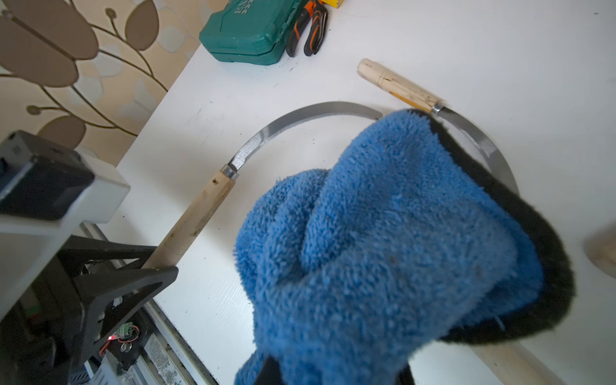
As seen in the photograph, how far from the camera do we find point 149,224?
1.285 feet

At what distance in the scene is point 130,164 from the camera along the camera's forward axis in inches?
18.87

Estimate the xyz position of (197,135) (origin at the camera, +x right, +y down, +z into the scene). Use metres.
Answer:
(-0.229, -0.098, 0.429)

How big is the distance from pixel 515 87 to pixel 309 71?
29.2 centimetres

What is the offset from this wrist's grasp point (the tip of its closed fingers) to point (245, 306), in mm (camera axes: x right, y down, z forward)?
(-87, 93, 185)

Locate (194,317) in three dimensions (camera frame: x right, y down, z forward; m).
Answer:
(-0.165, 0.168, 0.300)

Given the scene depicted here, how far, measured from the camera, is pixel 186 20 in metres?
0.56

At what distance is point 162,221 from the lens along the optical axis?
383mm

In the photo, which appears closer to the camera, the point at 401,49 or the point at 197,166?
the point at 401,49

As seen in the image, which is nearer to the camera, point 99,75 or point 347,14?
point 347,14

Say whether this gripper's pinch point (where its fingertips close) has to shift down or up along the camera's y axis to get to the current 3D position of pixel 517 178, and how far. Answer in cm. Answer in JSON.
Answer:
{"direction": "up", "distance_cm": 6.0}

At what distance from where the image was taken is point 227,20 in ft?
1.42

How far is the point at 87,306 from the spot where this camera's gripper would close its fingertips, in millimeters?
161

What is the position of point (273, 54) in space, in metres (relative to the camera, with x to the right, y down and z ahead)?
(-0.074, -0.234, 0.404)

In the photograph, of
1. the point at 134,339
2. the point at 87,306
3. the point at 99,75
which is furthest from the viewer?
the point at 99,75

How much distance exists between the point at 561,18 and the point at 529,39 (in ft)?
0.14

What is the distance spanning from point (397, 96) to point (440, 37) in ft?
0.39

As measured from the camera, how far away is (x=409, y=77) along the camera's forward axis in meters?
0.32

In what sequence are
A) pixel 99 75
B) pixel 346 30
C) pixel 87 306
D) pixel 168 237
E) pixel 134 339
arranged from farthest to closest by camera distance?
1. pixel 99 75
2. pixel 346 30
3. pixel 134 339
4. pixel 168 237
5. pixel 87 306

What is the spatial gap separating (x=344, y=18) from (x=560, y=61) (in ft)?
1.05

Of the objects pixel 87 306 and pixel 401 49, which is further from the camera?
pixel 401 49

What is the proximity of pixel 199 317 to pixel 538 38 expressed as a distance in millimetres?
561

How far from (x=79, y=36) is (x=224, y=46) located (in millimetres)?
301

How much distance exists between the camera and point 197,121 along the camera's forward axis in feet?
1.46

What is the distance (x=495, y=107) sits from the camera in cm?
26.1

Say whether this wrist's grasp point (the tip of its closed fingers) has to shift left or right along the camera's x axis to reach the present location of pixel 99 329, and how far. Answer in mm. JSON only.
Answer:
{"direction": "left", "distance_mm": 159}

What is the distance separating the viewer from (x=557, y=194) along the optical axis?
8.42 inches
